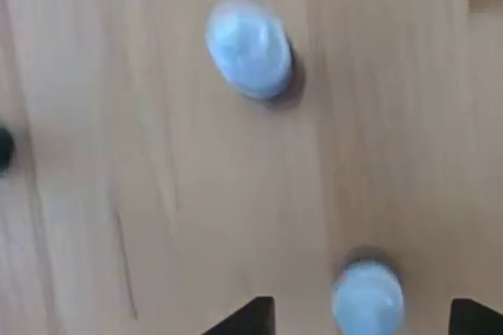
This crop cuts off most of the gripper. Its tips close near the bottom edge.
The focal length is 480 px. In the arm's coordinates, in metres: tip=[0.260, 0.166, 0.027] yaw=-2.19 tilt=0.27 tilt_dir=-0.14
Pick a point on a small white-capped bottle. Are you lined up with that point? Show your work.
Small white-capped bottle: pixel (247, 39)
Spot straight below the gripper: (369, 315)
Offset right in the image ≈ -0.027 m
Offset up in the image ≈ 0.062 m
Image right, in the arm's axes = (cos(yaw), sin(yaw)) = (cos(-2.19), sin(-2.19)) = (-0.580, -0.814)
Image up, in the arm's axes = (-sin(yaw), cos(yaw)) = (0.814, -0.580)
Move = offset right × image right + offset up × image up = -0.027 × (-0.580, -0.814) + 0.062 × (0.814, -0.580) = (0.066, -0.014) m
New position = tip + move = (0.260, 0.166) + (0.066, -0.014) = (0.326, 0.152) m
Distance to move = √(0.066² + (-0.014)²) = 0.067 m
Lined up (within 0.02 m)? 0.067 ≥ 0.02, so no
